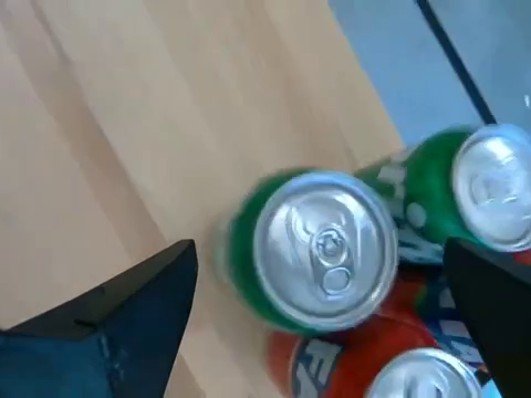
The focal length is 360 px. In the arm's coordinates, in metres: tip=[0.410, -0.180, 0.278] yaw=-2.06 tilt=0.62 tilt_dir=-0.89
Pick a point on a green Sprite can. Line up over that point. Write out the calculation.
Green Sprite can: at (464, 187)
Where the gripper would land: (222, 268)
Gap right in the picture: about 0.070 m
Gap up in the picture: about 0.030 m
Picture right, in the arm's axes = (cos(yaw), sin(yaw)) = (cos(-2.06), sin(-2.06)) = (-0.470, -0.883)
Picture up, in the arm's axes = (-sin(yaw), cos(yaw)) = (0.883, -0.470)
Move = gap right * picture right + gap up * picture up = 0.070 * (-0.470, -0.883) + 0.030 * (0.883, -0.470) = (-0.006, -0.076) m
Goal = tip + move = (0.410, -0.180) + (-0.006, -0.076) = (0.404, -0.256) m
Length of the move = sqrt((-0.006)^2 + (-0.076)^2) = 0.076 m
Already lined up (within 0.02 m)? 0.076 >= 0.02, so no
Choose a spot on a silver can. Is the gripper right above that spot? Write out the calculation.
Silver can: at (424, 374)
Where the gripper would land: (222, 268)
Gap right in the picture: about 0.048 m
Gap up in the picture: about -0.040 m
Picture right, in the arm's axes = (cos(yaw), sin(yaw)) = (cos(-2.06), sin(-2.06)) = (-0.470, -0.883)
Picture up, in the arm's axes = (-sin(yaw), cos(yaw)) = (0.883, -0.470)
Move = gap right * picture right + gap up * picture up = 0.048 * (-0.470, -0.883) + (-0.040) * (0.883, -0.470) = (-0.058, -0.024) m
Goal = tip + move = (0.410, -0.180) + (-0.058, -0.024) = (0.352, -0.204) m
Length of the move = sqrt((-0.058)^2 + (-0.024)^2) = 0.063 m
Lined up (within 0.02 m)? 0.063 >= 0.02, so no
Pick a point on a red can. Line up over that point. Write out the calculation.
Red can: at (373, 344)
Where the gripper would land: (222, 268)
Gap right in the picture: about 0.033 m
Gap up in the picture: about -0.031 m
Picture right, in the arm's axes = (cos(yaw), sin(yaw)) = (cos(-2.06), sin(-2.06)) = (-0.470, -0.883)
Picture up, in the arm's axes = (-sin(yaw), cos(yaw)) = (0.883, -0.470)
Move = gap right * picture right + gap up * picture up = 0.033 * (-0.470, -0.883) + (-0.031) * (0.883, -0.470) = (-0.043, -0.015) m
Goal = tip + move = (0.410, -0.180) + (-0.043, -0.015) = (0.367, -0.195) m
Length of the move = sqrt((-0.043)^2 + (-0.015)^2) = 0.046 m
Already lined up (within 0.02 m)? 0.046 >= 0.02, so no
